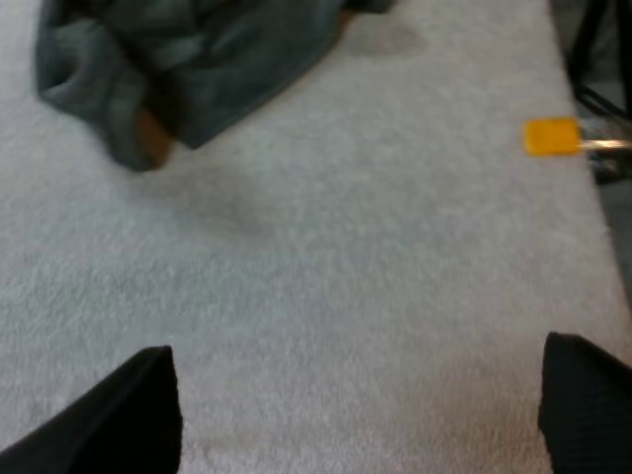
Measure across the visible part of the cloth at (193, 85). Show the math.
Actual size ~ 17.2 cm
Opposite edges: (38, 85), (285, 85)
Size in pixels = 285 - 38 = 247 px
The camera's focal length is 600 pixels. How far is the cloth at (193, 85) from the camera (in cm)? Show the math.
Distance = focal length * actual size / size in pixels = 600 * 17.2 / 247 = 41.8 cm
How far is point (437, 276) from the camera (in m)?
0.376
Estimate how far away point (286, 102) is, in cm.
44.5
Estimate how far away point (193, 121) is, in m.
0.442
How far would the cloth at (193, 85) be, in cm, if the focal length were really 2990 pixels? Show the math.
Distance = focal length * actual size / size in pixels = 2990 * 17.2 / 247 = 208.2 cm
